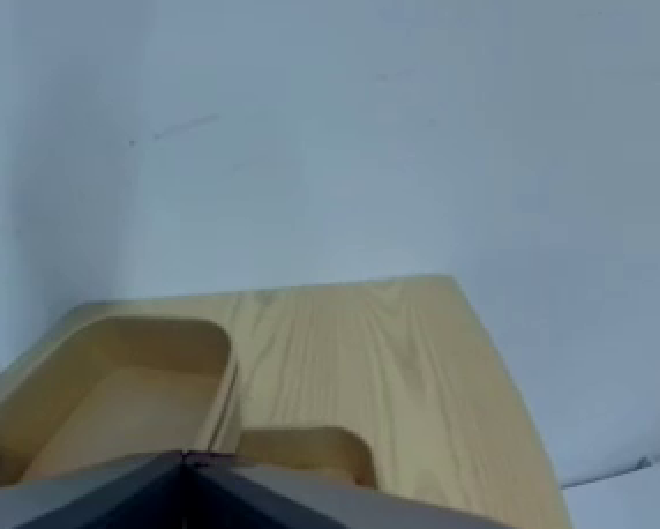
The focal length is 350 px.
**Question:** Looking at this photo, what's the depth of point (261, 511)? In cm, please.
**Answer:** ~6.7 cm

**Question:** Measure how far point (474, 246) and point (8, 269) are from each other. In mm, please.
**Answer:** ~780 mm

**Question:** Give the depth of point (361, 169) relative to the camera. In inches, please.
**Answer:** ~17.0 in

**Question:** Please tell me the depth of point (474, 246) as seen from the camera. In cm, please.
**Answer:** ~46.7 cm

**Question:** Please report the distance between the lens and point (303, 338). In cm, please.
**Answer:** ~38.4 cm

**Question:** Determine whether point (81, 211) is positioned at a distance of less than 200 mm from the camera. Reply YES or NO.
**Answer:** NO

